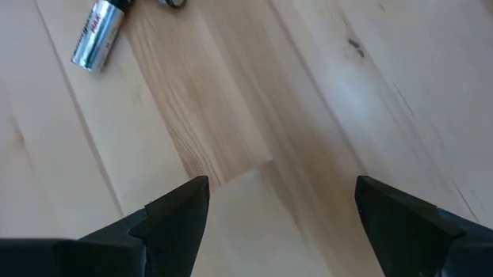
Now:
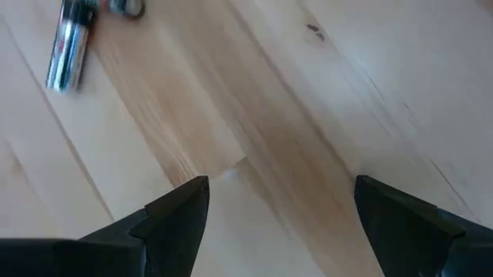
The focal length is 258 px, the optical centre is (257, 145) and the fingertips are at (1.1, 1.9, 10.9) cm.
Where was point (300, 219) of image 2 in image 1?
[319, 226]
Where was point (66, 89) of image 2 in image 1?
[91, 68]
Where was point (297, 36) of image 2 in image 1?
[338, 50]
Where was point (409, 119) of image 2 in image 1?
[435, 138]
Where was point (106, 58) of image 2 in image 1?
[137, 42]
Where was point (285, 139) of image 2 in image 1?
[313, 146]
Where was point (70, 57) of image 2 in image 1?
[101, 36]
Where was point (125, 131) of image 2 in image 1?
[147, 119]
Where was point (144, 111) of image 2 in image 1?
[171, 101]
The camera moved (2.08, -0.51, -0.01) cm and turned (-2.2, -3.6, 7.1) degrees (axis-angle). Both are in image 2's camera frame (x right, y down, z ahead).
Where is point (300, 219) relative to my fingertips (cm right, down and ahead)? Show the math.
In image 1: (319, 226)
Lens distortion: small
Without the rotation = (319, 226) rotated by (2.2, 3.6, -7.1) degrees = (345, 207)
Parallax in x = 345 − 300 = 45 px
Pixels from centre = 345 − 257 = 88 px
Depth = (focal length × move right − pixels from centre × move ahead) ÷ parallax = (258 × 2.08 − 88 × (-0.01)) ÷ 45 = (536.64 − (-0.88)) ÷ 45 = 537.52 ÷ 45 = 11.9 cm
Right of the camera = (x − centre x) × depth ÷ focal length = (300 − 257) × 11.9 ÷ 258 = 2.0 cm
Down from the camera = (y − centre y) × depth ÷ focal length = (219 − 145) × 11.9 ÷ 258 = 3.4 cm
From the fingertips = (right, down, depth) − fingertips = (2.0, 3.4, 11.9) − (1.1, 1.9, 10.9) = (0.9, 1.5, 1.0) cm
Between the fingers? no
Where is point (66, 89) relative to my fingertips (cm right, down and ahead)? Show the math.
In image 1: (91, 68)
Lens distortion: small
Without the rotation = (91, 68) rotated by (2.2, 3.6, -7.1) degrees = (103, 80)
Parallax in x = 103 − 66 = 37 px
Pixels from centre = 103 − 257 = -154 px
Depth = (focal length × move right − pixels from centre × move ahead) ÷ parallax = (258 × 2.08 − (-154) × (-0.01)) ÷ 37 = (536.64 − 1.54) ÷ 37 = 535.1 ÷ 37 = 14.5 cm
Right of the camera ≈ -10.9 cm
Down from the camera ≈ -3.2 cm
From the fingertips = (right, down, depth) − fingertips = (-10.9, -3.2, 14.5) − (1.1, 1.9, 10.9) = (-12.0, -5.1, 3.6) cm
Between the fingers? no
